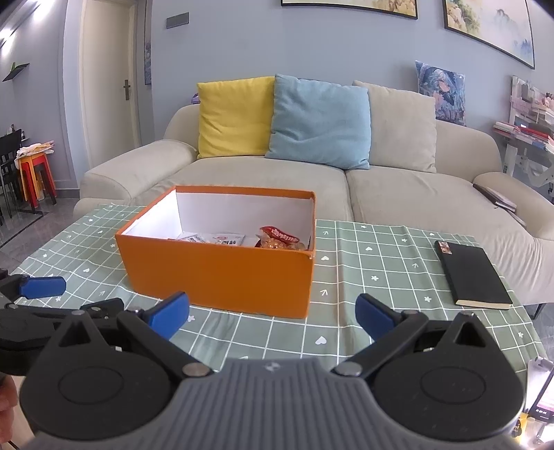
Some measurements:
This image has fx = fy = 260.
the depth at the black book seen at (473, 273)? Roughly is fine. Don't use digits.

four hundred six millimetres

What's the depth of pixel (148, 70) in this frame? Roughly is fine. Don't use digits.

two thousand one hundred eighty-eight millimetres

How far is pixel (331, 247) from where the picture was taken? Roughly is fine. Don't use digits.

five hundred twenty-two millimetres

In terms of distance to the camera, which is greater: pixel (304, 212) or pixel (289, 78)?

pixel (289, 78)

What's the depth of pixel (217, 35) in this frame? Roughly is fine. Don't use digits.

one thousand one hundred eighty-six millimetres

